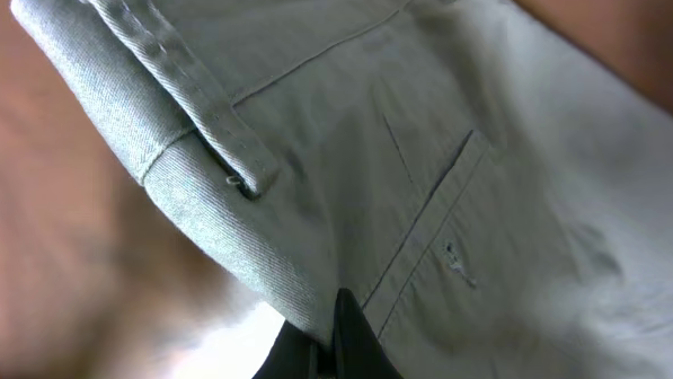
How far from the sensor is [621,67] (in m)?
0.205

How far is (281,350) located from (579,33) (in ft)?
0.772

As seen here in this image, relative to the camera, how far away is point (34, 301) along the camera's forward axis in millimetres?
310

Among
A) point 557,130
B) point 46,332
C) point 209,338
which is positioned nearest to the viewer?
point 557,130

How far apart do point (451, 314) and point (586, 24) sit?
18.6 cm

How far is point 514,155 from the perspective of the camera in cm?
23.5

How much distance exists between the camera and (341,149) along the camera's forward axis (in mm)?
235

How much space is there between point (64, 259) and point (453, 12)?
0.358 meters

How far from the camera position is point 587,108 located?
0.721 ft

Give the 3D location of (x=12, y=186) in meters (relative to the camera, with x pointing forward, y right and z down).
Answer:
(0.314, -0.290, -0.003)

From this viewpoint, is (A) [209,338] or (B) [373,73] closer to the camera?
(B) [373,73]

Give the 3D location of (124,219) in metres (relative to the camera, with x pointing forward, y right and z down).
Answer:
(0.285, -0.169, 0.024)

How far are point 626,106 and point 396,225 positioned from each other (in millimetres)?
147

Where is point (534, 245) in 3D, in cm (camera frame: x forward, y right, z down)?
(23.2, 12.4, 3.5)

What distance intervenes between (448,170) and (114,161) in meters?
0.254

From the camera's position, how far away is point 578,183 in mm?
227

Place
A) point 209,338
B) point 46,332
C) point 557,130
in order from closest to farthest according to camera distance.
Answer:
1. point 557,130
2. point 209,338
3. point 46,332

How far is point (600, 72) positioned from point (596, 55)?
0.012 metres

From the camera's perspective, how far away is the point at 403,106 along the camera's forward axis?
0.238 m

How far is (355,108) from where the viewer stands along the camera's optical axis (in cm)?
23.6

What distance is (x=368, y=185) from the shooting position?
0.773 feet

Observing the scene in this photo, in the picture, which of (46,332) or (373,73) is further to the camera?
(46,332)

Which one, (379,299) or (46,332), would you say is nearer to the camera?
(379,299)
